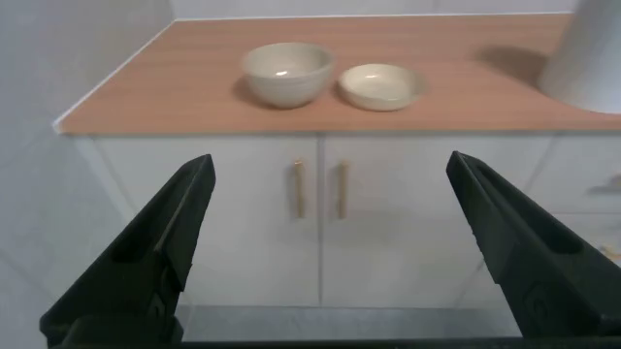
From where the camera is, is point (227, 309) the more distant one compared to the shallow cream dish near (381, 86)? Yep
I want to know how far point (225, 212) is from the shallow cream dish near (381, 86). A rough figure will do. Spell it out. Sixteen inches
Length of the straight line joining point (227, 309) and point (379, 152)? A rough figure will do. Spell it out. Thirty-one inches
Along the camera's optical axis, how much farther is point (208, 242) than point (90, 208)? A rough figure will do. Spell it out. Six inches
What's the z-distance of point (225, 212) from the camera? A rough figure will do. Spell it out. Twenty-six inches
